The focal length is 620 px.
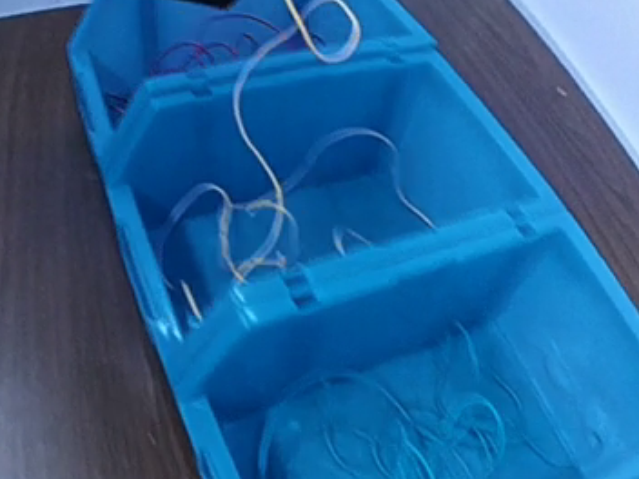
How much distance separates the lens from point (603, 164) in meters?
0.556

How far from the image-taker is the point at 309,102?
0.399m

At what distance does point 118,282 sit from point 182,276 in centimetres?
4.4

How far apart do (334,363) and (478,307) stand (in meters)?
0.102

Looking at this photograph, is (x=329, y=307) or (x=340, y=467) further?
(x=340, y=467)

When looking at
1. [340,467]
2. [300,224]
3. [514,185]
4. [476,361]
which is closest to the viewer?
[340,467]

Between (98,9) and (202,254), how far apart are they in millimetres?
208

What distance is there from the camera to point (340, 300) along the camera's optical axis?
287 millimetres

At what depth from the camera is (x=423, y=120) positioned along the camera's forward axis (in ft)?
1.433

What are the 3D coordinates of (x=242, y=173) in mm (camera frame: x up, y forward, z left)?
(46, 425, 53)

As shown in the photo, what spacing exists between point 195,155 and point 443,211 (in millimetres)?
181

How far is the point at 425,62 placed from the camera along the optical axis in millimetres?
412

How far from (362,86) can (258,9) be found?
15.4 cm

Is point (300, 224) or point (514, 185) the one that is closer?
point (514, 185)

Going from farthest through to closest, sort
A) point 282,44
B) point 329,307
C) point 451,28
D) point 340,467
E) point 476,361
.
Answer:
point 451,28
point 282,44
point 476,361
point 340,467
point 329,307

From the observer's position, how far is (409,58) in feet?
1.347

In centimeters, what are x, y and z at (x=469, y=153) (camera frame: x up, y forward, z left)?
(5.8, 39.9, -9.9)

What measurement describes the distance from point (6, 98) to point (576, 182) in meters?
0.517

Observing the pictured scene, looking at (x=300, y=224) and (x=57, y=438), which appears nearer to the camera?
(x=57, y=438)

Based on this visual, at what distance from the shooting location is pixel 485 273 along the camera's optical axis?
0.339 m

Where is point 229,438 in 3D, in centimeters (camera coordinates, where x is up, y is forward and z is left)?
(-11.6, 34.6, 5.3)

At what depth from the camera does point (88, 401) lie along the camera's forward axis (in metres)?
0.346

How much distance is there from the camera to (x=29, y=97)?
49.5cm
